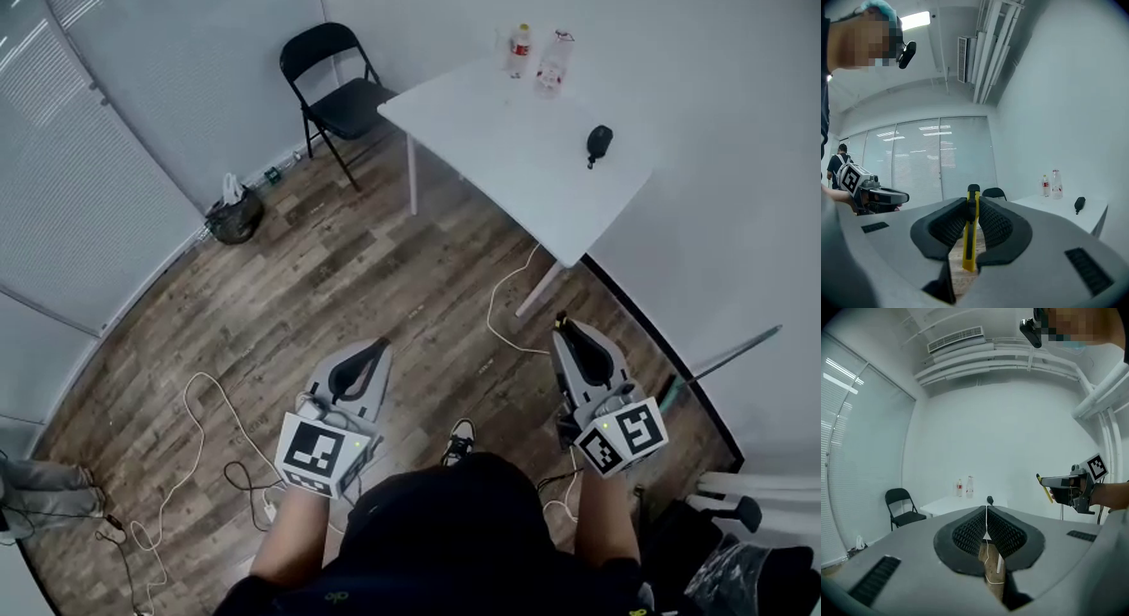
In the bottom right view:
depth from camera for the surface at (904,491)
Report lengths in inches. Its depth is about 51.7 inches.
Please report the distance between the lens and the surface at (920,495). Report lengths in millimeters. Somewhere near 1517 millimeters.
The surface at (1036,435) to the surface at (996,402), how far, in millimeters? ~838 millimeters
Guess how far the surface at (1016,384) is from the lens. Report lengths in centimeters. 125.9 centimeters, roughly.
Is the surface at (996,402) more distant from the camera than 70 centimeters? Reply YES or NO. YES
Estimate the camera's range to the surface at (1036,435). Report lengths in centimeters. 109.0 centimeters from the camera.
